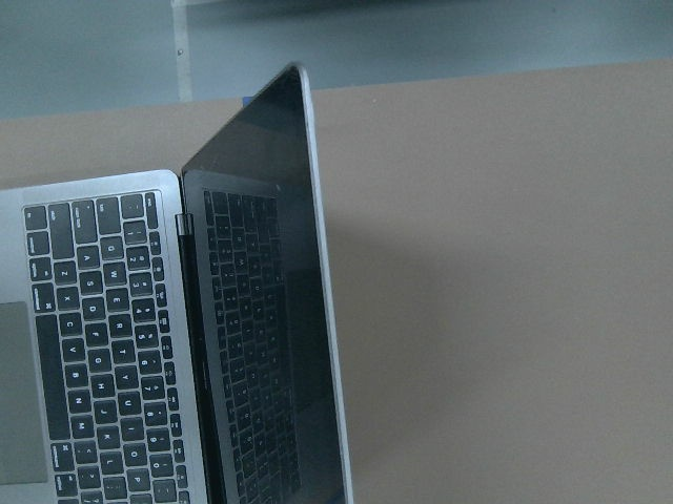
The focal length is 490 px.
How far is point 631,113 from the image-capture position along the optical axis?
335 millimetres

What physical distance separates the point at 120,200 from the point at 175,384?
5.43 inches

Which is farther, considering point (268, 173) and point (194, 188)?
point (194, 188)

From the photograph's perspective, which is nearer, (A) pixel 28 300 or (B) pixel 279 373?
(B) pixel 279 373

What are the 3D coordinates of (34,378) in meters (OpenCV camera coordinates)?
(-0.221, 0.091, 0.355)

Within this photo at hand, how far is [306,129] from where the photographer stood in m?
0.195

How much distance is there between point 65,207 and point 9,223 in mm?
44

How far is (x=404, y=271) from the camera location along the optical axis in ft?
1.156

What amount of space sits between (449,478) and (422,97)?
0.274m

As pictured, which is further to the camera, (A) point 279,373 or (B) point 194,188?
(B) point 194,188

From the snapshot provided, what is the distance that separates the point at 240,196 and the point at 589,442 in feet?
0.951

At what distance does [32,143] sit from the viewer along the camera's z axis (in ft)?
1.246

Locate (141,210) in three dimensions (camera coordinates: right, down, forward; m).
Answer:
(-0.139, -0.031, 0.348)

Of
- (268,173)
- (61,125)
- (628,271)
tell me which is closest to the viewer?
(268,173)

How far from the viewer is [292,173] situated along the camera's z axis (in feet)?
0.687

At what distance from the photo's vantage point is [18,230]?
1.164 feet

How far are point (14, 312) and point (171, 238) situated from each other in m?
0.131

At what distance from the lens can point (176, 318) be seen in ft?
1.137

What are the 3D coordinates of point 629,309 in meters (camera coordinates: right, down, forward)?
(0.202, 0.038, 0.335)

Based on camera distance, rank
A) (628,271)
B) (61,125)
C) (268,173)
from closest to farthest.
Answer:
1. (268,173)
2. (628,271)
3. (61,125)

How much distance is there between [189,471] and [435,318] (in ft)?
0.677

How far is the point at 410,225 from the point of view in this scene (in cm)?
35.1

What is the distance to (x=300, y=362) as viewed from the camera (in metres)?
0.219
